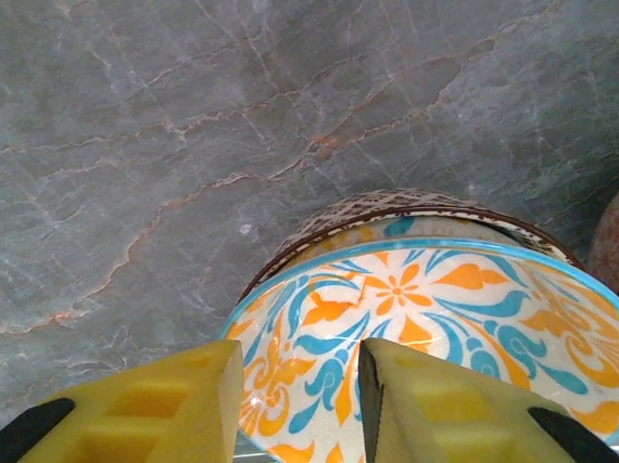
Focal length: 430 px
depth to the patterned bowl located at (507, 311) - 151 mm
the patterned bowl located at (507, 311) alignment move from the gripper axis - 75 mm right, 29 mm down
